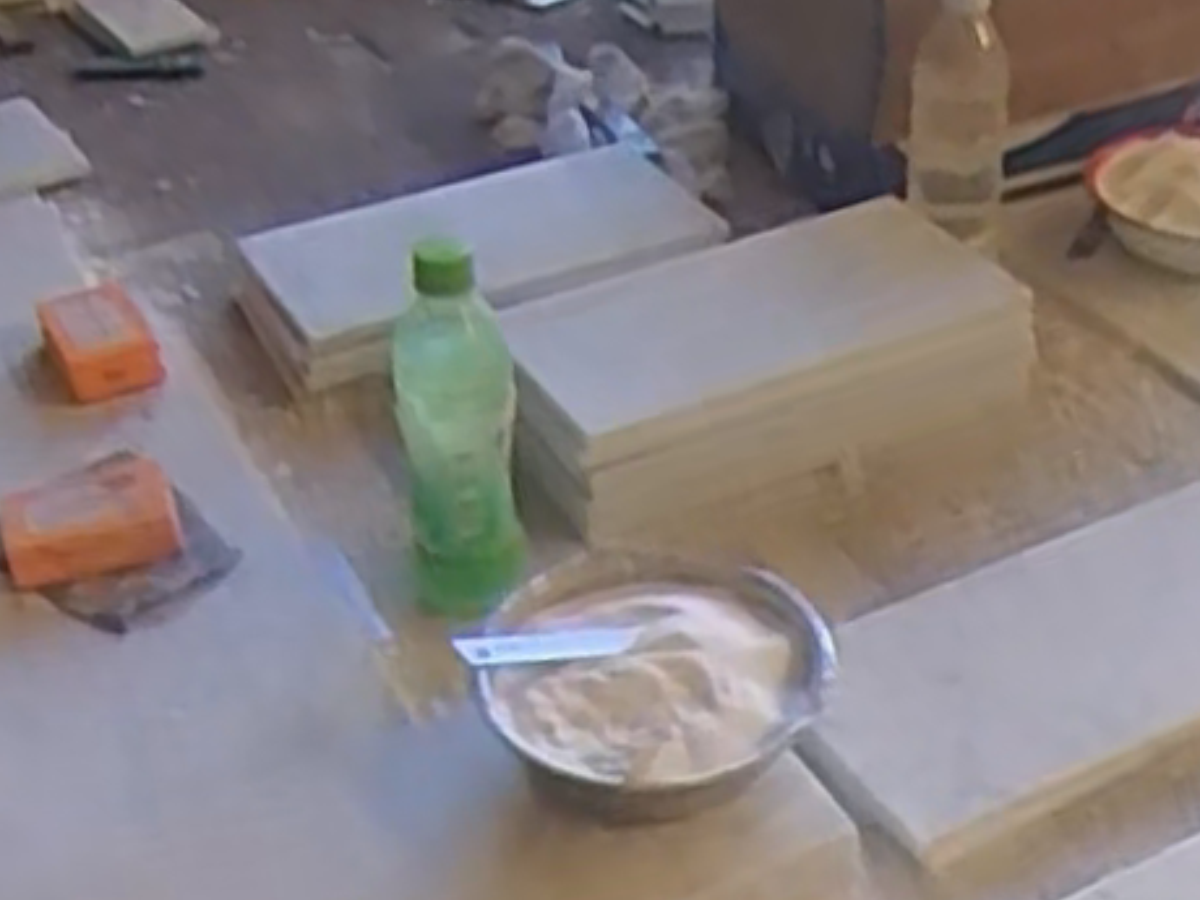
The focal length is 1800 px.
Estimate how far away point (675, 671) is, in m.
0.75
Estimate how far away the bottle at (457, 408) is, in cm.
96.0
